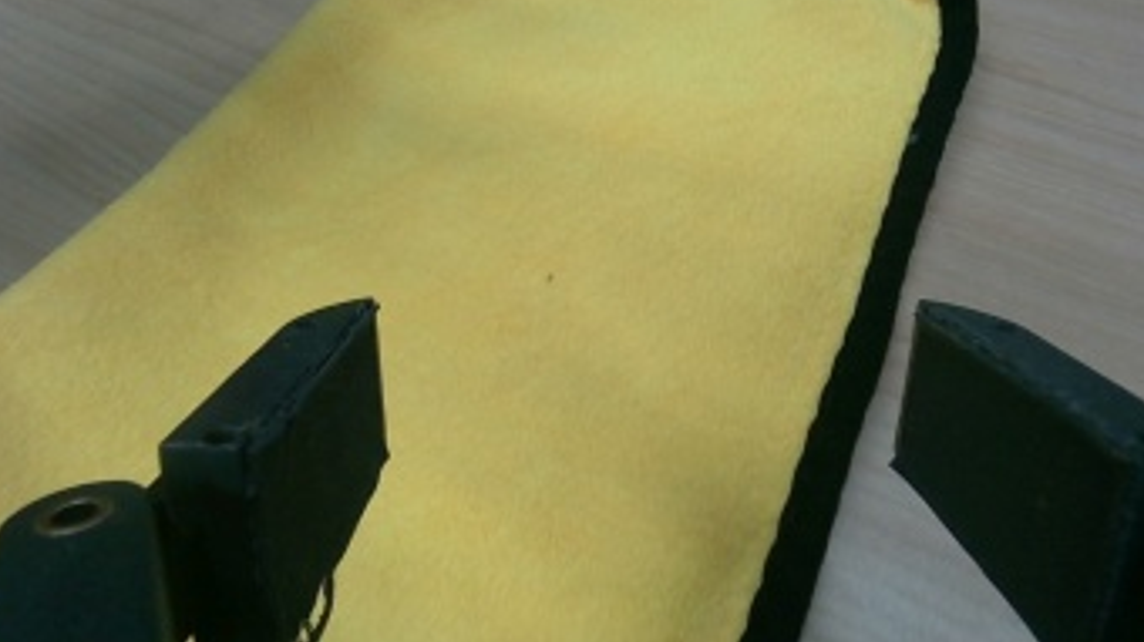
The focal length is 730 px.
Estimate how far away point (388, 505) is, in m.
0.163
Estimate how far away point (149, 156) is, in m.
0.244
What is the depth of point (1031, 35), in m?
0.222
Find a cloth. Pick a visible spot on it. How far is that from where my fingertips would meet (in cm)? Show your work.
Where the fingertips would meet: pixel (635, 337), depth ≈ 11.2 cm
Cloth: pixel (540, 112), depth ≈ 22.2 cm
Forward = object depth − fingertip depth = 22.2 − 11.2 = 11.0 cm
Right of the fingertips ≈ -2.0 cm
Down from the fingertips ≈ -6.2 cm
Total distance = √(forward² + right² + down²) = √(11.0² + (-2.0)² + (-6.2)²) = 12.8 cm
